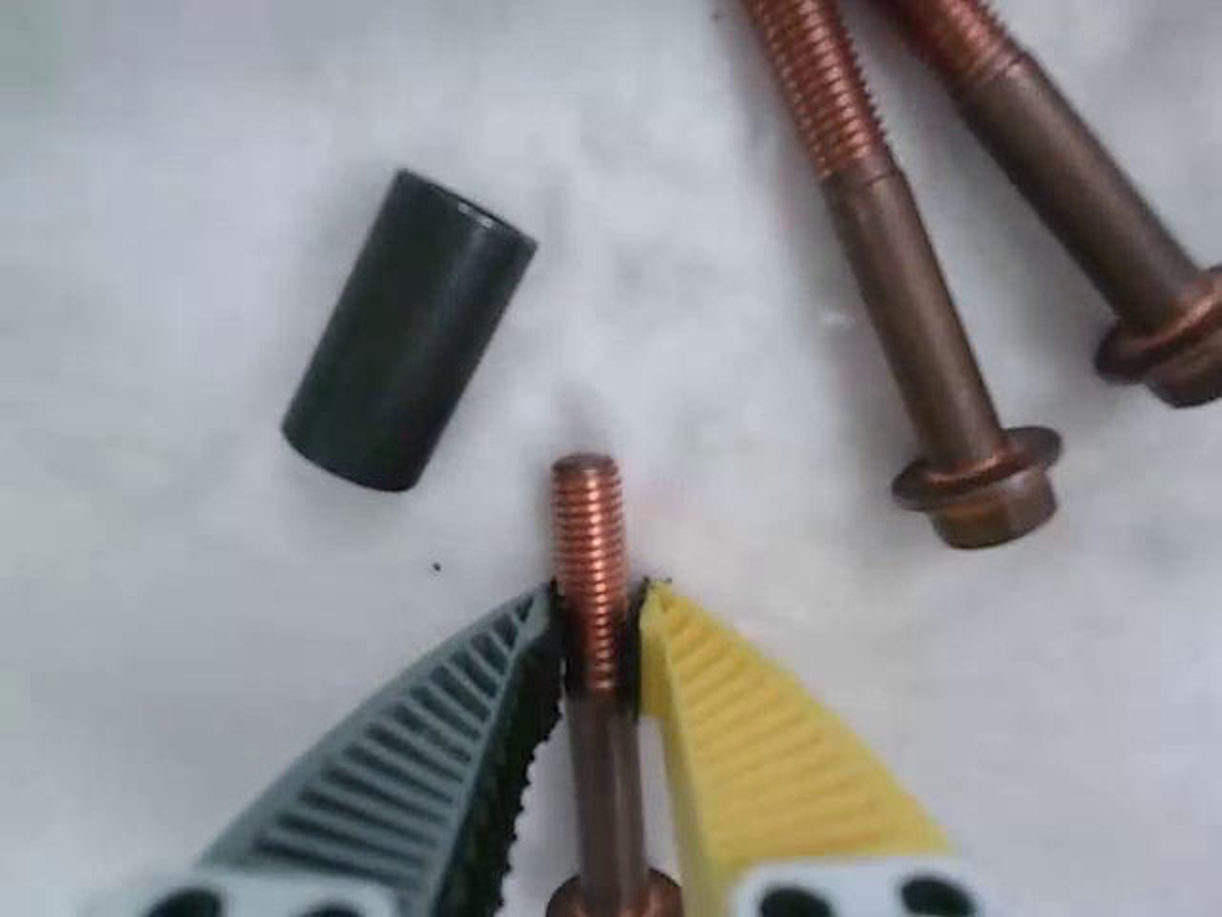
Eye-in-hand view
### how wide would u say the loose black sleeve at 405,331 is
1.9 centimetres

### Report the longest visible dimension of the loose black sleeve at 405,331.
3.6 centimetres

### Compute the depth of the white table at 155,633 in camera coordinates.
12.5 centimetres

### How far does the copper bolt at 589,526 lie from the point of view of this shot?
11.4 centimetres

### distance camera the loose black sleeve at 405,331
10.0 centimetres

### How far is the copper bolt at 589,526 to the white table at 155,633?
6.5 centimetres

